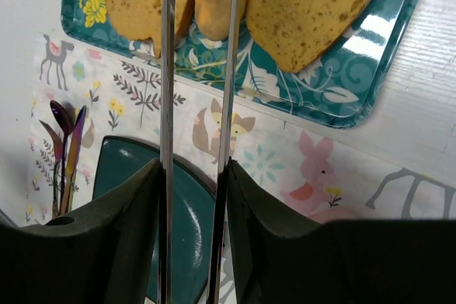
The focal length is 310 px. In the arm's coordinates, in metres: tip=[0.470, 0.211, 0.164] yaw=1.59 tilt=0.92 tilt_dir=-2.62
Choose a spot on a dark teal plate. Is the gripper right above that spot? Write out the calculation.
Dark teal plate: at (123, 155)
Going straight down, the gripper lands at: (286, 136)
Error right in the image ≈ -0.183 m
Error up in the image ≈ -0.033 m
Image right, in the arm's axes = (cos(yaw), sin(yaw)) = (cos(1.59), sin(1.59)) = (-0.019, 1.000)
Image up, in the arm's axes = (-sin(yaw), cos(yaw)) = (-1.000, -0.019)
Move = error right × image right + error up × image up = -0.183 × (-0.019, 1.000) + (-0.033) × (-1.000, -0.019) = (0.036, -0.182) m
Target = tip + move = (0.470, 0.211) + (0.036, -0.182) = (0.506, 0.029) m
Length of the move = √(0.036² + (-0.182)²) = 0.186 m
Lined up (within 0.02 m)? 0.186 ≥ 0.02, so no
